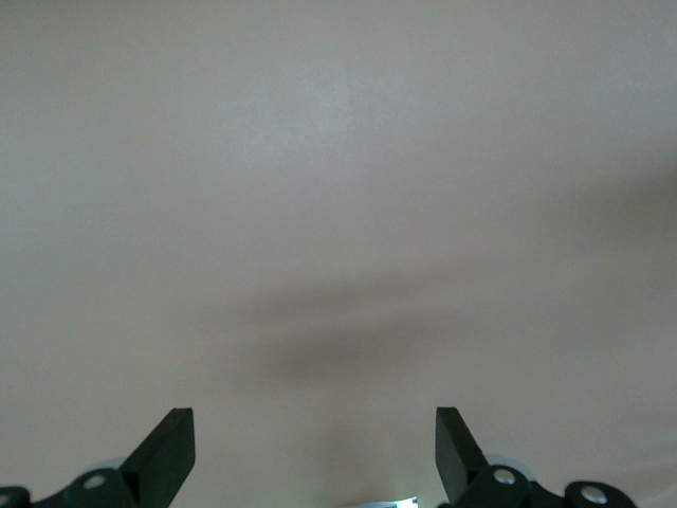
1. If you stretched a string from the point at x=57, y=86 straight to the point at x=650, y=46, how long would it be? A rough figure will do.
80cm
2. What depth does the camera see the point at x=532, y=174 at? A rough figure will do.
58cm
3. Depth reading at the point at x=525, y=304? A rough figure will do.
61cm
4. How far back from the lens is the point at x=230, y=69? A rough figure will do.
55cm
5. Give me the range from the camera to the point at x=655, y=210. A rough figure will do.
59cm
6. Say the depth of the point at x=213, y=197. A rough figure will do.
58cm
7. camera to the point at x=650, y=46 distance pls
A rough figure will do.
55cm
